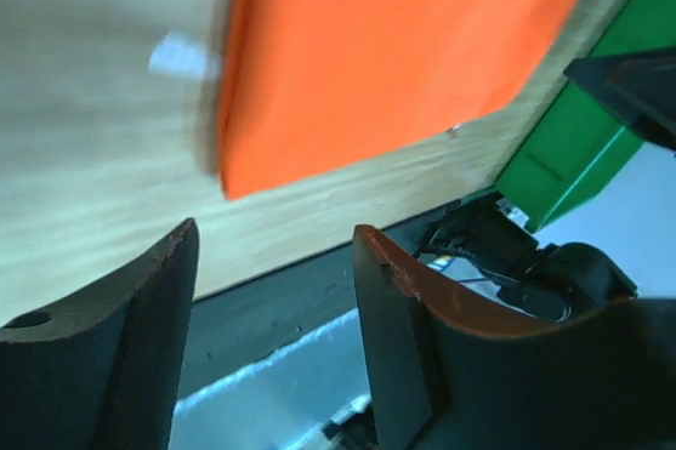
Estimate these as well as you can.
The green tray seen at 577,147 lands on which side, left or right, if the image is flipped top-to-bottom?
Right
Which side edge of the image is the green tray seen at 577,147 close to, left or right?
Right
